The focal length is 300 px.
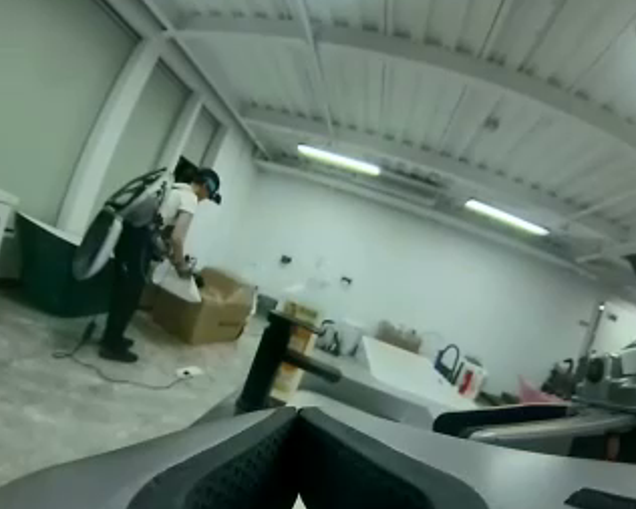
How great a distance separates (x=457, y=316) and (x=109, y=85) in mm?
5307

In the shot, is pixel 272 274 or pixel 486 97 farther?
pixel 272 274

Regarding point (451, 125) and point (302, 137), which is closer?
point (451, 125)

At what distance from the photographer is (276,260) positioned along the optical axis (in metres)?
4.92

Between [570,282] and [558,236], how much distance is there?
2.800 feet

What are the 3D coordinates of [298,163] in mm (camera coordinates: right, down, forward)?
(-303, -1506, 4920)

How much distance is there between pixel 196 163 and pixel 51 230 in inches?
100.17

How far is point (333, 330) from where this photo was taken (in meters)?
4.27

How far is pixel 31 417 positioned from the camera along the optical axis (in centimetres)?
89.6

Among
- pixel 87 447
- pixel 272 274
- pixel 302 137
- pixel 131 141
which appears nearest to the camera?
pixel 87 447

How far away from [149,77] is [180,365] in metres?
2.94

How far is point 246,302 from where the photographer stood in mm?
3071

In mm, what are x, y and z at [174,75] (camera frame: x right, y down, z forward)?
(-1645, -2121, 3031)

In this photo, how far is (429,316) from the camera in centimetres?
451.3

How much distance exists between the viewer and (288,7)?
2.08 meters

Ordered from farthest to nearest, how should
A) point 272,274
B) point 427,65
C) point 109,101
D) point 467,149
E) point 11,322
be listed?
point 272,274, point 467,149, point 109,101, point 427,65, point 11,322

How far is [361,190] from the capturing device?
468.5 cm

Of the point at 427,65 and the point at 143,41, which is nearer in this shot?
the point at 427,65

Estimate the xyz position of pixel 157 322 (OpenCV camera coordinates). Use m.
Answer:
(-1.531, 0.662, 2.645)

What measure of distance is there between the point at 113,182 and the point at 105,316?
1463mm

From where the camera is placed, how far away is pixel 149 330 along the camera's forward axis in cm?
241.6

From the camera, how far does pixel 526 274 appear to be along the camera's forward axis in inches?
171.09

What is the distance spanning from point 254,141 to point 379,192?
2.21 m
